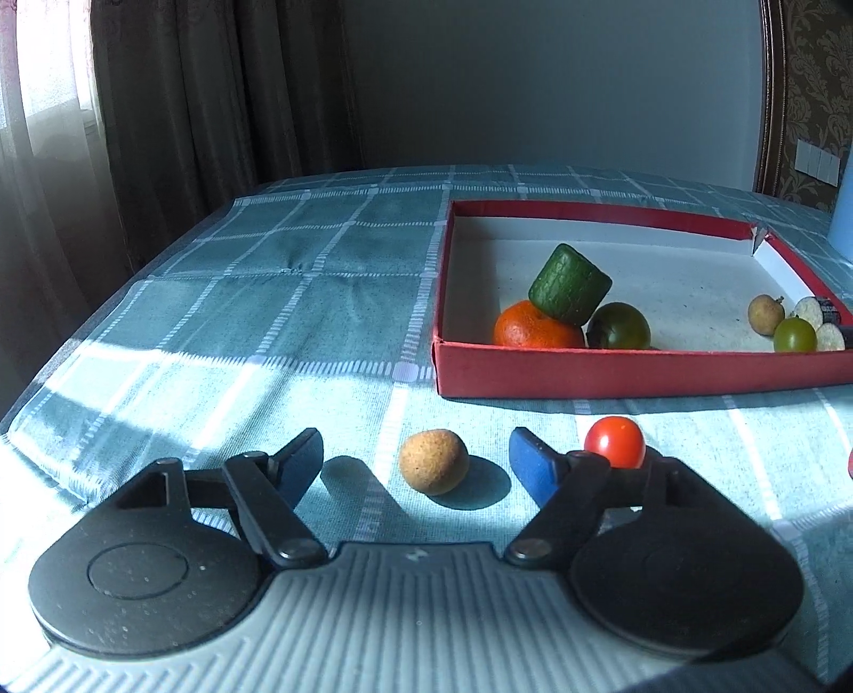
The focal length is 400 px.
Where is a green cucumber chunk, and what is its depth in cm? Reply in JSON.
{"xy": [570, 287], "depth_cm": 16.9}
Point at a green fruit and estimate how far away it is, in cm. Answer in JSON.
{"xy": [617, 325], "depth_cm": 17.9}
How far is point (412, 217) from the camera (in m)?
0.386
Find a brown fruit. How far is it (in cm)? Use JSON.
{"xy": [433, 458], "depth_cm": 13.8}
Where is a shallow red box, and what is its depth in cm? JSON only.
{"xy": [694, 273], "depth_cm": 26.8}
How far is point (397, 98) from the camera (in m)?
1.086
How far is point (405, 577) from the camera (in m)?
0.055
